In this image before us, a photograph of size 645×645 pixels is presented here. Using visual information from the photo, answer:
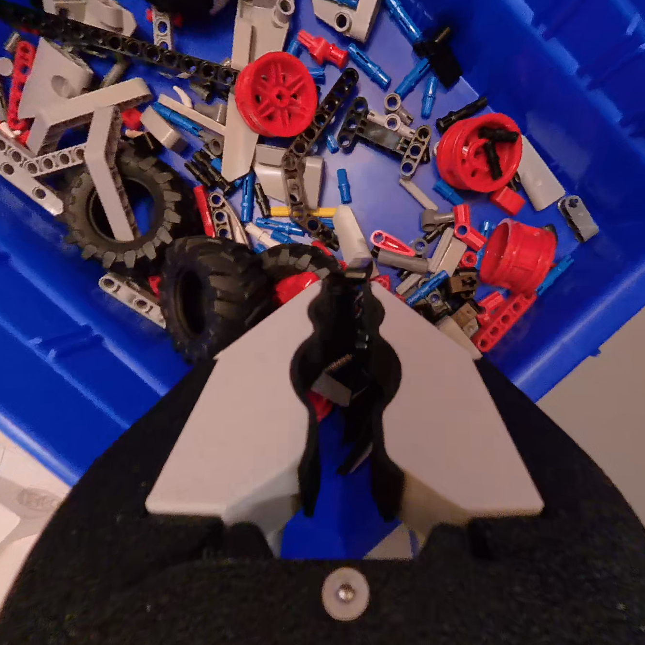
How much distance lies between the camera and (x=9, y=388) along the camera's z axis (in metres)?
0.12

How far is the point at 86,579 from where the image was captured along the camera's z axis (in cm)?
5.7

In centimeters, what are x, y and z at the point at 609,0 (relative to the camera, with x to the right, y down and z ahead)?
(8.3, -9.2, 10.7)

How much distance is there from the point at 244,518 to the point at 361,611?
24 millimetres

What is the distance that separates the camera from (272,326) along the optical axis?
4.33 inches

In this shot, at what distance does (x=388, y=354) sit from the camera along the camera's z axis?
0.10 m

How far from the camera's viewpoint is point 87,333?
0.16 meters

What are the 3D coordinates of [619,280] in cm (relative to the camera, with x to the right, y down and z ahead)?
(11.6, -1.6, 14.3)

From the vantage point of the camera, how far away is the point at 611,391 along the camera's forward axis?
7.74 inches

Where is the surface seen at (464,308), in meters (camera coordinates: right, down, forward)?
(0.070, -0.006, 0.182)

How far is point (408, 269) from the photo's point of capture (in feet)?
0.61

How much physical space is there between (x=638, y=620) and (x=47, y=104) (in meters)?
0.26

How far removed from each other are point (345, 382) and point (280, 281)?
61 millimetres

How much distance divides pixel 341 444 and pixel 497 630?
6.54 inches

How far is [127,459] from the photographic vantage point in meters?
0.07

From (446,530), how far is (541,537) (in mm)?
15

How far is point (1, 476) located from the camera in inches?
7.75
